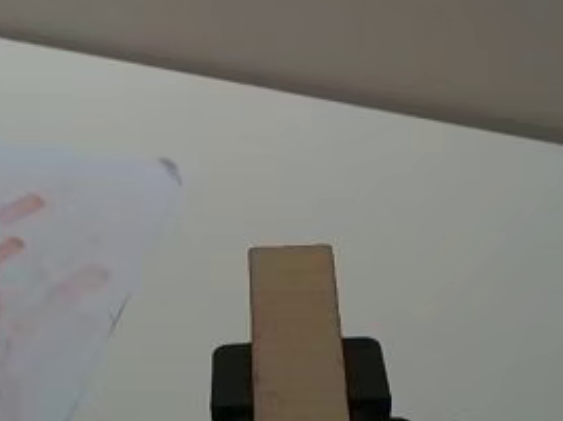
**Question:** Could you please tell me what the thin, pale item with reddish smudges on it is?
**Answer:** A sheet of paper

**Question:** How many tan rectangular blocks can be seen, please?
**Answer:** One

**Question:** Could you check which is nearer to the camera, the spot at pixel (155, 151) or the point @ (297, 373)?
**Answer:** point @ (297, 373)

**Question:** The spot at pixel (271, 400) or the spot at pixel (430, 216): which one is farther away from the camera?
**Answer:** spot at pixel (430, 216)

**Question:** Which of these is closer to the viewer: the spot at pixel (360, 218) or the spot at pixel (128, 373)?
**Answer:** spot at pixel (128, 373)

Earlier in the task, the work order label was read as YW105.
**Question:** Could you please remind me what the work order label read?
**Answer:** The work order label read YW105.

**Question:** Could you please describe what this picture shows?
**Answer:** A tan rectangular block is held between dark gripper jaws above a white surface, with a sheet of paper bearing reddish marks at the left.

